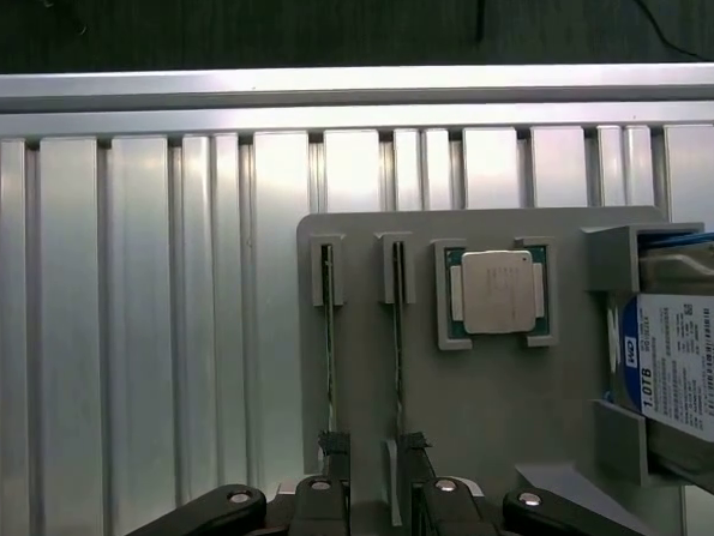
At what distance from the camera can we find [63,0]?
101.1cm

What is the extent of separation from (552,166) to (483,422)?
0.151 m

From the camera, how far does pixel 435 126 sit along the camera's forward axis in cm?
27.2

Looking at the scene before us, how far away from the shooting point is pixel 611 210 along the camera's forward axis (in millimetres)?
268

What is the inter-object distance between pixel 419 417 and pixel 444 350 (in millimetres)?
39

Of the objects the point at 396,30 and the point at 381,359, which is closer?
the point at 381,359

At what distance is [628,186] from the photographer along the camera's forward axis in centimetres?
27.6

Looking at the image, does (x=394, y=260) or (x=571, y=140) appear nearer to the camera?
(x=394, y=260)

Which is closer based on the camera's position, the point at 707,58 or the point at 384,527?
the point at 384,527

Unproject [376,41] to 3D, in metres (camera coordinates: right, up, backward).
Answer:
(0.046, 0.542, -1.126)

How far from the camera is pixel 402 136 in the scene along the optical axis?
0.271 metres

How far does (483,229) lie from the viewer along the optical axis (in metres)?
0.262

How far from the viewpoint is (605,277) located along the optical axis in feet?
0.813

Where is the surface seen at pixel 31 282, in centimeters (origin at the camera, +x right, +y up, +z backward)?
(-18.2, -0.8, -25.9)

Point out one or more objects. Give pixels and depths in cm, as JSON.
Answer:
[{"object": "hard drive", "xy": [689, 373], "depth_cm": 19.9}, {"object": "grey holder", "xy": [496, 396], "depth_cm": 25.8}, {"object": "slatted metal table", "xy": [149, 336], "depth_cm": 25.9}, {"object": "CPU", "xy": [496, 290], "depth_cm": 24.7}]

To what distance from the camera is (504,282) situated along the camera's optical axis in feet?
0.812

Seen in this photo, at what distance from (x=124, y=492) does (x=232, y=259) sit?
14.1 centimetres
